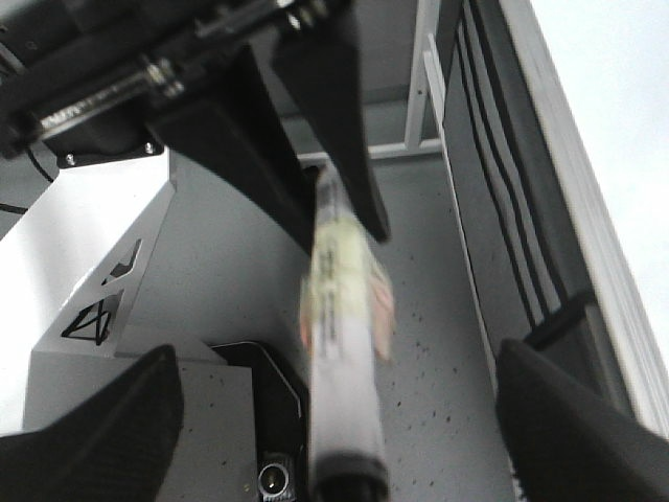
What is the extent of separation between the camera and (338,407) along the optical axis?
3.75 inches

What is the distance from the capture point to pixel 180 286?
1213mm

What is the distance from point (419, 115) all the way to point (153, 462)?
1074 millimetres

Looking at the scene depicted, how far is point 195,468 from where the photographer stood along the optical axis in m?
0.655

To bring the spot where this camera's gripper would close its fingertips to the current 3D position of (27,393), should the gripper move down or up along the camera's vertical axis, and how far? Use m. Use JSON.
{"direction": "down", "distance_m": 0.094}

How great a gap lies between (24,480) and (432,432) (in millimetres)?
1041

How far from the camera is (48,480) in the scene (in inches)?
2.56

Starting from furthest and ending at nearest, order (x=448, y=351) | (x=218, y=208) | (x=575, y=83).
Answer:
(x=218, y=208) > (x=448, y=351) > (x=575, y=83)

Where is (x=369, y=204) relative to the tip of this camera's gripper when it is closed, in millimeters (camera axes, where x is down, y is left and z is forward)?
(-42, -9, 35)

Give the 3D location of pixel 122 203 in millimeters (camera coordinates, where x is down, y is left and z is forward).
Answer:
(-32, 188, 447)

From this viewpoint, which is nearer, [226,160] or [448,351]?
[226,160]

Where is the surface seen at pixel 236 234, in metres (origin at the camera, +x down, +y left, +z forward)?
(-0.013, 0.252, 1.265)

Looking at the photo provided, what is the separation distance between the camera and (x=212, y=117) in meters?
0.129

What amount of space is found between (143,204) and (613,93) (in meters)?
0.365

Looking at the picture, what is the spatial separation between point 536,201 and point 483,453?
27.91 inches

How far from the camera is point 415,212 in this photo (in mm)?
1234

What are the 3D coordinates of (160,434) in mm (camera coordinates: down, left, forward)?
(36, 33, 94)

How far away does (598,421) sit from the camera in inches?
3.14

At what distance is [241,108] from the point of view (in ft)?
0.464

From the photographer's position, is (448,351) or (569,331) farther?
(448,351)

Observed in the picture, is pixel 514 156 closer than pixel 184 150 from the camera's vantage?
No

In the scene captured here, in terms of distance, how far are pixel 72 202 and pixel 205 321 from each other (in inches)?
29.62

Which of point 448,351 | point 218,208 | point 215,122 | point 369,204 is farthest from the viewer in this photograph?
point 218,208

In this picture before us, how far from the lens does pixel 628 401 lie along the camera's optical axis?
0.871ft

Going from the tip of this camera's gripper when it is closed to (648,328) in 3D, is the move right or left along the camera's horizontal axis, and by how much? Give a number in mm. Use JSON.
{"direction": "right", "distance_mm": 157}

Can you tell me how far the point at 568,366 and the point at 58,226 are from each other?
18.31 inches

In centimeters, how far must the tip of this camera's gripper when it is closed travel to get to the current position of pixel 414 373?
100.2
